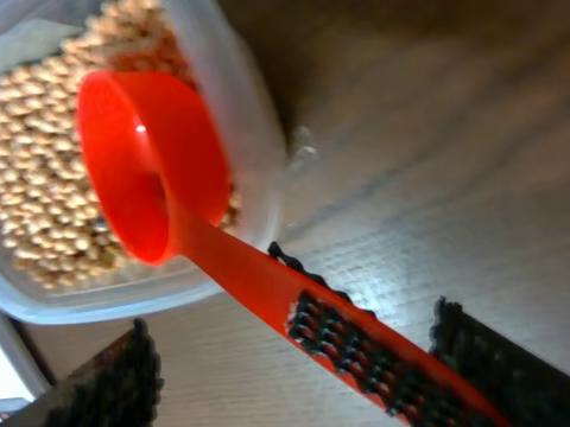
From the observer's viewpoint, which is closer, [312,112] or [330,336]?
[330,336]

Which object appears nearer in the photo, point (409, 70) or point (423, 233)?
point (409, 70)

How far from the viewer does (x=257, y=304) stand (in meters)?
0.09

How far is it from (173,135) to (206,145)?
10 mm

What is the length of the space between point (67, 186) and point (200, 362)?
14.2 centimetres

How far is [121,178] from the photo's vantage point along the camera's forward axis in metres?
0.15

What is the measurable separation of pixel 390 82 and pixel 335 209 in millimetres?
61

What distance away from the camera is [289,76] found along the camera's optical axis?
0.17 m

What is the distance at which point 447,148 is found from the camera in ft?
0.52

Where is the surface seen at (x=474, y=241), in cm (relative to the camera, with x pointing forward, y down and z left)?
(16.6, 1.2, -8.1)

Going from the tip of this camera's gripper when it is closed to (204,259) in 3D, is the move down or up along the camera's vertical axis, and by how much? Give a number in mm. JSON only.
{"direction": "up", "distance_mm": 22}

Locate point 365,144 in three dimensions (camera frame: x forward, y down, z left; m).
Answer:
(0.168, -0.030, -0.035)

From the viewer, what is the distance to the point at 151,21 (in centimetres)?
12.6

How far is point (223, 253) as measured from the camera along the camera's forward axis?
0.10 metres

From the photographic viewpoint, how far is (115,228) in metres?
0.15

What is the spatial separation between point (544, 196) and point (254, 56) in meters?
0.13

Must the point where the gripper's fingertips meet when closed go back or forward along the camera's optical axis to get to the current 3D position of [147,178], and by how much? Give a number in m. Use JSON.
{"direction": "forward", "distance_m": 0.051}

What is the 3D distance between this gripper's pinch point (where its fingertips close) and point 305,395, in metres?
0.15

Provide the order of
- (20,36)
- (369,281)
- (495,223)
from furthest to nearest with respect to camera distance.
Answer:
1. (369,281)
2. (495,223)
3. (20,36)

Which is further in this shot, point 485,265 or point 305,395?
point 305,395

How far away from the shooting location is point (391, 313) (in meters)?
0.19

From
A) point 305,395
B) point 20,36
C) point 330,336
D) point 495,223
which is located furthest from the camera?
point 305,395

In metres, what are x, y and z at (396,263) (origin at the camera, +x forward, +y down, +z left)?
(0.182, 0.024, -0.052)

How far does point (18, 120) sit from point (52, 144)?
0.060 feet

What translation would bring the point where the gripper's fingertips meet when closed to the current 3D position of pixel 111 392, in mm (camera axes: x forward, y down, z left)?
(-15, 3, 35)

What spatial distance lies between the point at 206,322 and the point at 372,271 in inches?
4.36

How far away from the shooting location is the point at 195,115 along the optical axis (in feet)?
0.40
